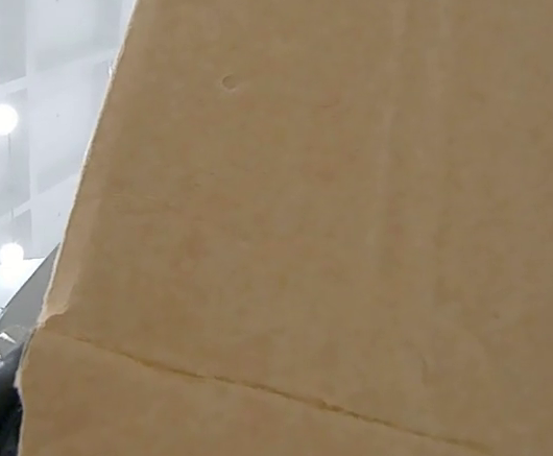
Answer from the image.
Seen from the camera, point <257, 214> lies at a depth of 6.3 cm.
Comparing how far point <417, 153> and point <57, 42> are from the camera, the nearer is point <417, 153>.
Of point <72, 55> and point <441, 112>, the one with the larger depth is point <72, 55>.
